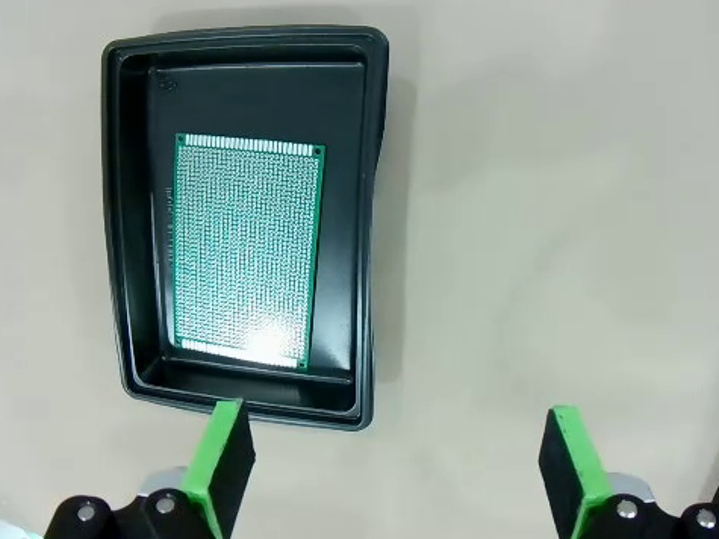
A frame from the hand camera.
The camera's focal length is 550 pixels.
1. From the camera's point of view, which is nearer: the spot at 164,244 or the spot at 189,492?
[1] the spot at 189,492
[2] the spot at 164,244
1
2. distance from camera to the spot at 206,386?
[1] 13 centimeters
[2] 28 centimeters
2
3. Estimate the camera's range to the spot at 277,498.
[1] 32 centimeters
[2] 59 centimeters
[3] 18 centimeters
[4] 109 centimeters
1
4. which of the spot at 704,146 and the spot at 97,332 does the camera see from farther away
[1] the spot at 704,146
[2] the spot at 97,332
2
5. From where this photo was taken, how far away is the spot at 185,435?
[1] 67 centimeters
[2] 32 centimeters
2
